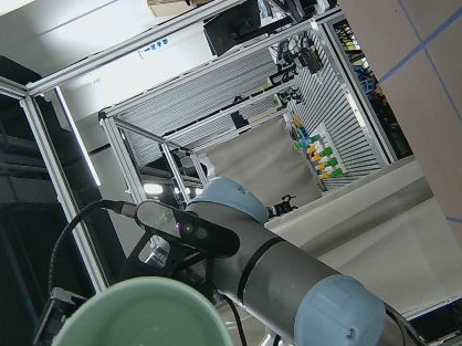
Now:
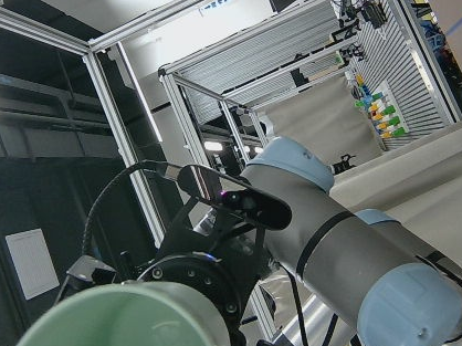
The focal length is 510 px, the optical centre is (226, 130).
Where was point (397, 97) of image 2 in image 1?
[334, 139]
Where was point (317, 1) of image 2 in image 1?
[256, 47]
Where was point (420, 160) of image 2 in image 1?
[359, 201]
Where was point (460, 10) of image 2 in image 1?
[392, 59]
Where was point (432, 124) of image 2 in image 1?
[369, 165]
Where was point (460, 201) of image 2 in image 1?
[397, 240]
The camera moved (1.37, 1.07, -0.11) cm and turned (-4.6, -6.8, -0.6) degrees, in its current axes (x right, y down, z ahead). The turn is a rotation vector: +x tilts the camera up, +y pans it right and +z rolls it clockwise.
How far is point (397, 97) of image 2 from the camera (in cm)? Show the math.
In image 1: (334, 139)
Lens distortion: small
Without the rotation = (334, 139) rotated by (4.6, 6.8, 0.6) degrees = (400, 99)
Disparity in x = 400 - 397 = 3 px, too small to triangulate
Depth by eye ~ 268.0 cm
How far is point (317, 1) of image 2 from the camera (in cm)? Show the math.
In image 1: (256, 47)
Lens distortion: small
Without the rotation = (256, 47) rotated by (4.6, 6.8, 0.6) degrees = (320, 3)
Disparity in x = 320 - 317 = 3 px, too small to triangulate
Depth by eye ~ 205.9 cm
